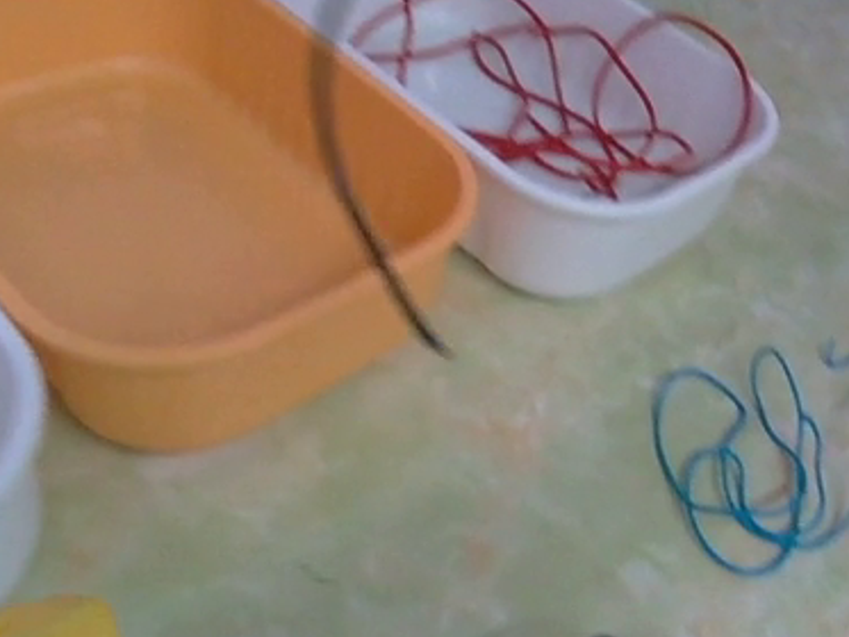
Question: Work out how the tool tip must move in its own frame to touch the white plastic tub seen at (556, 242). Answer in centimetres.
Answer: Left 0.5cm, down 7.5cm, forward 25.1cm

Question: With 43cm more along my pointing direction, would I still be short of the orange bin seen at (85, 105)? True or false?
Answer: False

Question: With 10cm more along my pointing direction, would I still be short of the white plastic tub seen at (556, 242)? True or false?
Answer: True

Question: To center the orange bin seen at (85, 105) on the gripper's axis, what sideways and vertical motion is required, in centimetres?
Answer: Left 22.2cm, down 4.4cm

